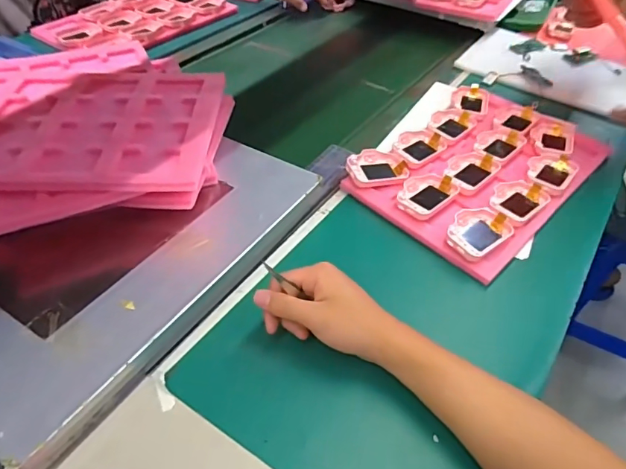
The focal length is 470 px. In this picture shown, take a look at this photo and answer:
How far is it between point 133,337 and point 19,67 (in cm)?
49.0

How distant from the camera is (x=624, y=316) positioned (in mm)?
1339

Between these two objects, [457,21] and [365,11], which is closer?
[457,21]

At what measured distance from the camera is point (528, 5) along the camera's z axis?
1079mm

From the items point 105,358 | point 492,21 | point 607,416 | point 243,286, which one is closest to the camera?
point 105,358

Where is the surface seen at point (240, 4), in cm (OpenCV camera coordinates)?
(-16.9, -53.5, 108.5)

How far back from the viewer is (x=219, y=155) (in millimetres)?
604

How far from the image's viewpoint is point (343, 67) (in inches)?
36.31

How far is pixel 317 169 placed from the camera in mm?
633

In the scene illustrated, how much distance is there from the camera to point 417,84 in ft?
2.80

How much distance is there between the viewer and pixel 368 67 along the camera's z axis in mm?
920

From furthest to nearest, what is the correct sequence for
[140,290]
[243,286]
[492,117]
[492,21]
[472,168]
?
[492,21]
[492,117]
[472,168]
[243,286]
[140,290]

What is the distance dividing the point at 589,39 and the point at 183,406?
1045 millimetres

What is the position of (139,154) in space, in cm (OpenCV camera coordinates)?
(-19.1, -8.8, 51.8)

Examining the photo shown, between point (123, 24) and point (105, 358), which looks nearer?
point (105, 358)

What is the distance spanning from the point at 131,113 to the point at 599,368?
1.26 meters

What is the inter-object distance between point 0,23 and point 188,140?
2.761 ft

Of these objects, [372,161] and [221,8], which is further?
[221,8]

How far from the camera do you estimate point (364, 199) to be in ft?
2.00

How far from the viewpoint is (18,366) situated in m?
0.40

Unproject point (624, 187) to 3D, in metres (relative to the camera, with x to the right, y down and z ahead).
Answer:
(0.636, -0.097, 0.941)

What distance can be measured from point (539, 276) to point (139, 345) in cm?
43.8

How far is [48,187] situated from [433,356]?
0.42 meters
